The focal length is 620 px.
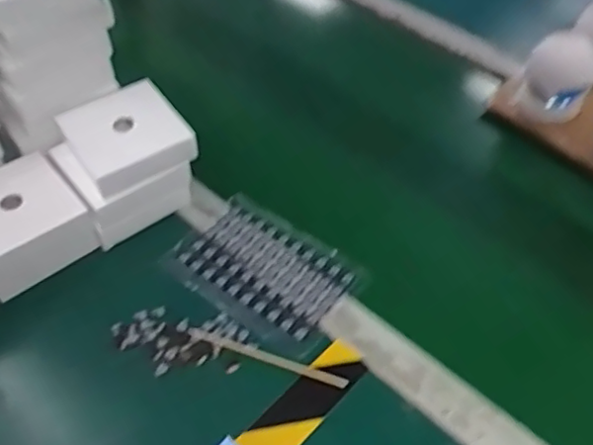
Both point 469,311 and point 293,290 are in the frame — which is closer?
point 293,290

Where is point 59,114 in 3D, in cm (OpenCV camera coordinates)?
(-23.9, -10.9, 62.5)

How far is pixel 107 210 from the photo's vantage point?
0.584 metres

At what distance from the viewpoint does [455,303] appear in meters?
0.882

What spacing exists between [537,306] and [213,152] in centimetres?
70.4

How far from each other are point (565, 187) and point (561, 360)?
24.7cm

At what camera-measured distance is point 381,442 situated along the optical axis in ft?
1.609

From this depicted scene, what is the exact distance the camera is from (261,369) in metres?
0.528

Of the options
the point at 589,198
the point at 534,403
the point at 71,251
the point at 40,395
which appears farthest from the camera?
the point at 534,403

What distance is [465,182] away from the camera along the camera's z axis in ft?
2.723

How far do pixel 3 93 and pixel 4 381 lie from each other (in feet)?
0.878

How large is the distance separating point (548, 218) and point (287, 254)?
400 millimetres

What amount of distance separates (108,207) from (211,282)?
120mm

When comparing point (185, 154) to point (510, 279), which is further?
point (510, 279)

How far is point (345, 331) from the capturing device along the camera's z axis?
0.552m

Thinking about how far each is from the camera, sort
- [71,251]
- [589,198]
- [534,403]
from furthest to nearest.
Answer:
[534,403]
[589,198]
[71,251]

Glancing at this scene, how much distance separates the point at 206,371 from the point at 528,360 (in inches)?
20.99

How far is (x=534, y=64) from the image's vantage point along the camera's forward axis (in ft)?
2.422

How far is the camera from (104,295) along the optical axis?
1.892 ft

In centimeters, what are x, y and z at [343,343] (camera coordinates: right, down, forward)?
(4.1, 10.7, 54.5)

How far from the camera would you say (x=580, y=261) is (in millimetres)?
823

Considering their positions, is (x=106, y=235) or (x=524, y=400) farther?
(x=524, y=400)

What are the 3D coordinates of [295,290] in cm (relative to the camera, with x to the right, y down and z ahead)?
(-0.1, 6.3, 58.0)
